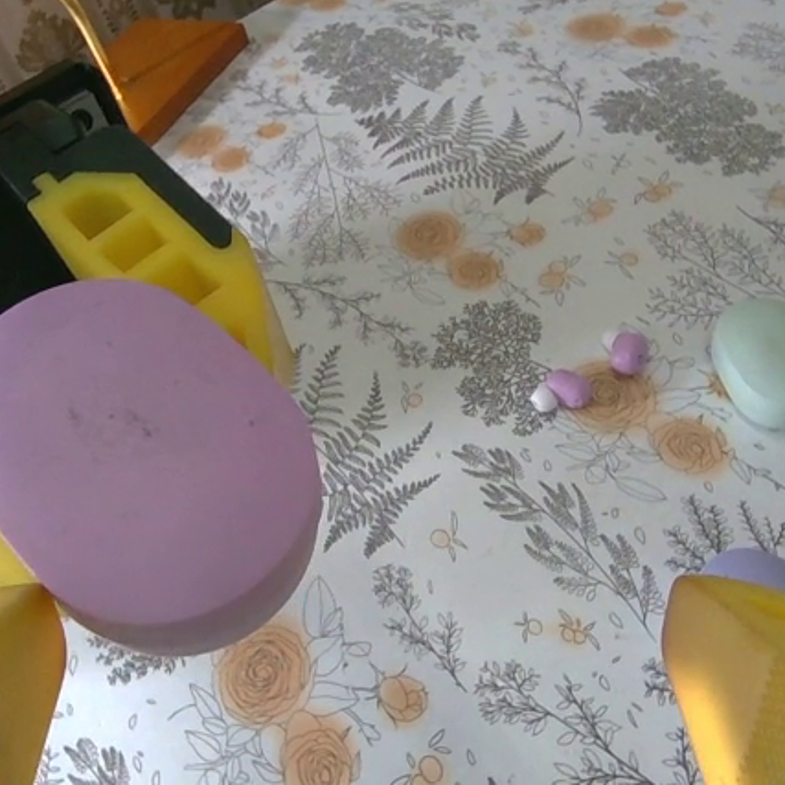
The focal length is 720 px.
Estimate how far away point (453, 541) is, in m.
0.307
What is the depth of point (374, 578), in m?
0.304
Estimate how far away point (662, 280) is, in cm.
37.0
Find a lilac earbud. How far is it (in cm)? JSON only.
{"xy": [627, 344], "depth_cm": 33.4}
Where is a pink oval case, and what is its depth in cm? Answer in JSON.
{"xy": [136, 455], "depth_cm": 9.5}
